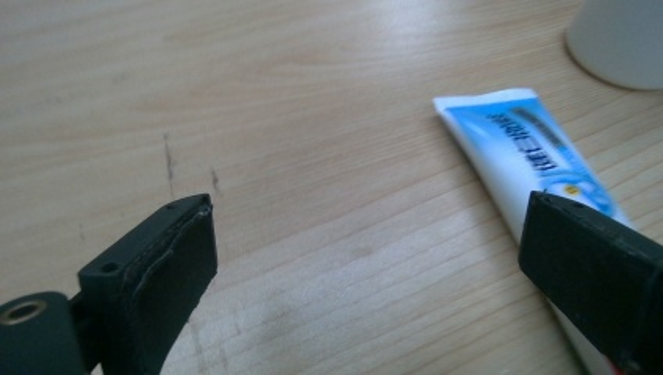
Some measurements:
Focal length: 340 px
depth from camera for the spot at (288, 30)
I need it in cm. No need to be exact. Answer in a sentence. Looking through the camera, the spot at (288, 30) is about 22cm away.
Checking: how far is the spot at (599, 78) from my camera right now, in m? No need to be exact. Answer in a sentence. The camera is separated from the spot at (599, 78) by 0.19m.
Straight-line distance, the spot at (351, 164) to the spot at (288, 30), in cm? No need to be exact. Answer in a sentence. Between the spot at (351, 164) and the spot at (288, 30), the distance is 11cm.
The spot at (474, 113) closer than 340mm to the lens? Yes.
